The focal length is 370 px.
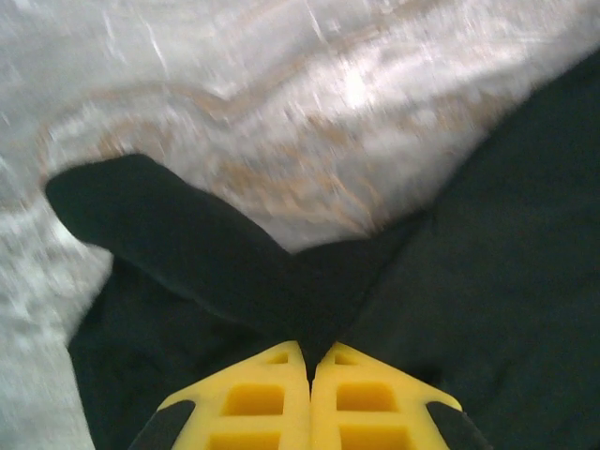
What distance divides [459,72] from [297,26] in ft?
0.382

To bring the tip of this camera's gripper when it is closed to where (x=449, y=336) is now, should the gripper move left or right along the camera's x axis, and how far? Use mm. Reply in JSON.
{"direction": "right", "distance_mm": 89}

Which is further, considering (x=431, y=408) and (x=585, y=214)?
(x=585, y=214)

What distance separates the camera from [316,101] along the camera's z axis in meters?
0.246

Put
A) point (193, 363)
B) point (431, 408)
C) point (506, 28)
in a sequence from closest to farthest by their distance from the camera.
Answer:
1. point (431, 408)
2. point (193, 363)
3. point (506, 28)

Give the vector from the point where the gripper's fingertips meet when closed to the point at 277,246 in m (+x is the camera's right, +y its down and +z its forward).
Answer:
(-0.019, -0.022, 0.138)

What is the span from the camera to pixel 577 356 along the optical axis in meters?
0.236

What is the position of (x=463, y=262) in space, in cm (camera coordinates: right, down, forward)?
(10.2, 2.4, 23.6)

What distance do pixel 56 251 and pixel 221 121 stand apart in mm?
134

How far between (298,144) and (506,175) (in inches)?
5.54

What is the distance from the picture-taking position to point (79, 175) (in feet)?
0.753

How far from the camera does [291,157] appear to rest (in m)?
0.244

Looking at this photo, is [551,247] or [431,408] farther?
[551,247]

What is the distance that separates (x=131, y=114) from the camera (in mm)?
238

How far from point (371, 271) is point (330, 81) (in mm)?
130

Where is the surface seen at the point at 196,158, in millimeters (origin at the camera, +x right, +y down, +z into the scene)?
(-71, -43, 240)

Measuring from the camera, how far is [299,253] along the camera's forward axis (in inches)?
9.36

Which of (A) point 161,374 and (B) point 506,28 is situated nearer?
(A) point 161,374

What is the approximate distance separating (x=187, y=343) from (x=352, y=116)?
0.180 meters

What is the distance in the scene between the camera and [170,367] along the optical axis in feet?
0.730

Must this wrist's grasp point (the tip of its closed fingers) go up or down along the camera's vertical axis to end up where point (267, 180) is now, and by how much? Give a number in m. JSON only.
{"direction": "up", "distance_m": 0.065}

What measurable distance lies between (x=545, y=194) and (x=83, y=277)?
1.005ft

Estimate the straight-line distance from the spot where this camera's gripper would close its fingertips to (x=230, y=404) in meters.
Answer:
0.029

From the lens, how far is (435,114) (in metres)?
0.251

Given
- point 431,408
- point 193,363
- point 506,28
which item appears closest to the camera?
point 431,408

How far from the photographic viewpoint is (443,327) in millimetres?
228

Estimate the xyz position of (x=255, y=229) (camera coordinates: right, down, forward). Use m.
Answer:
(-0.031, 0.002, 0.233)
